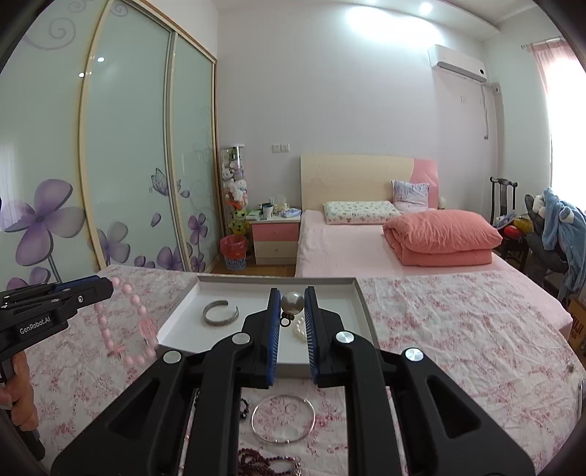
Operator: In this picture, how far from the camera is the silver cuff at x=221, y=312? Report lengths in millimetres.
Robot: 376 millimetres.
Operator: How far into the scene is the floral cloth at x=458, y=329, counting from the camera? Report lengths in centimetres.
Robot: 27.9 centimetres.
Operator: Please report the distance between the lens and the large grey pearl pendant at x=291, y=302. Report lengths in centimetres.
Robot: 11.8 centimetres.
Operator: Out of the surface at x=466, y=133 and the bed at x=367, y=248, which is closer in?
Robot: The bed at x=367, y=248.
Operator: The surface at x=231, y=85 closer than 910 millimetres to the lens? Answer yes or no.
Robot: No.
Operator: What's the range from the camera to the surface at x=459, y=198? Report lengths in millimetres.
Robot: 2126 millimetres.
